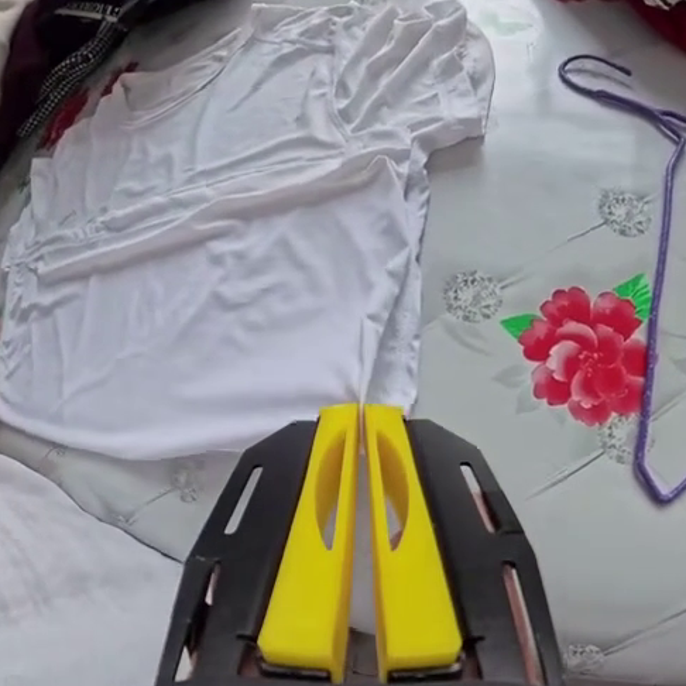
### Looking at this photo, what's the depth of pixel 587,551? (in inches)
6.3 in

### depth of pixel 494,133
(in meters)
0.237 m

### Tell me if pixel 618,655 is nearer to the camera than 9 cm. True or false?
false

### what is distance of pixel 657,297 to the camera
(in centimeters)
18.0 cm

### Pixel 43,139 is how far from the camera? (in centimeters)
54.1 cm

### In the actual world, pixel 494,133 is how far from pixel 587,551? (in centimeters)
25.6 cm

